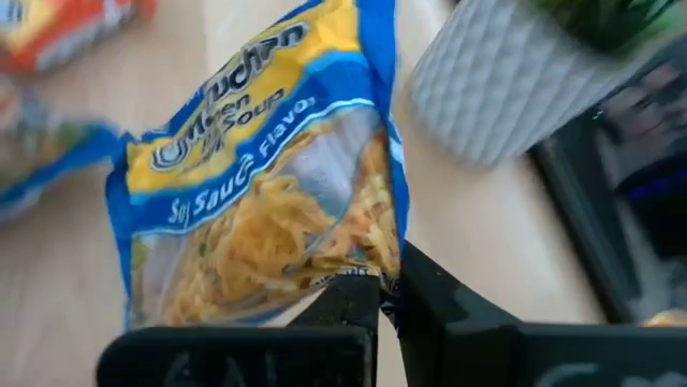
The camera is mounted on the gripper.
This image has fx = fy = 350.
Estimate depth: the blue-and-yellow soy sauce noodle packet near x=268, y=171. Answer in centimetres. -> 10.1 centimetres
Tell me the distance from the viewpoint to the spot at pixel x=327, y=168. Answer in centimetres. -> 9.5 centimetres
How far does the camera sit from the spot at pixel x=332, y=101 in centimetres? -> 10.0 centimetres
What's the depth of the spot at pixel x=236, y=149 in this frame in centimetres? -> 11.2 centimetres
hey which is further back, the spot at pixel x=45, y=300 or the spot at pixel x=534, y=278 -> the spot at pixel x=534, y=278
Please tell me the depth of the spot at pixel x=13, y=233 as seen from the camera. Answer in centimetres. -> 16.7 centimetres
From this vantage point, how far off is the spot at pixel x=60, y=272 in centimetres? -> 16.7 centimetres
